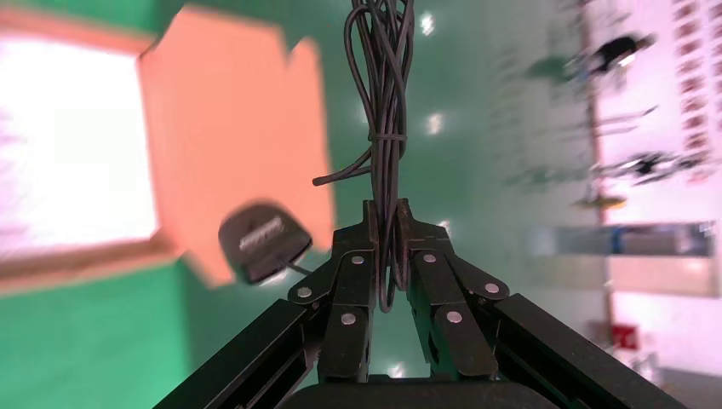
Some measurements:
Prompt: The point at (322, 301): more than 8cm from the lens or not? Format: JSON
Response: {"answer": true}

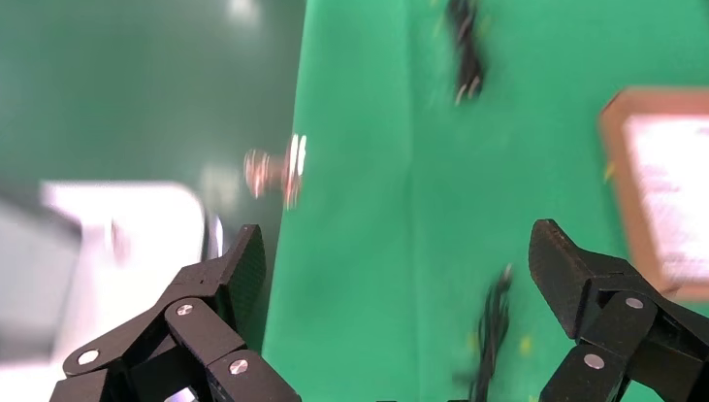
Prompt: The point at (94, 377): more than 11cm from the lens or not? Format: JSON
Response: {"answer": false}

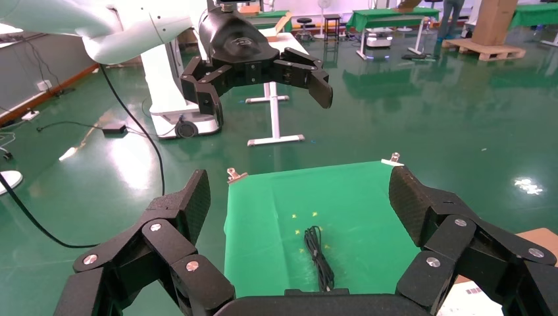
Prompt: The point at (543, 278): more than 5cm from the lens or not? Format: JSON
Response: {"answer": true}

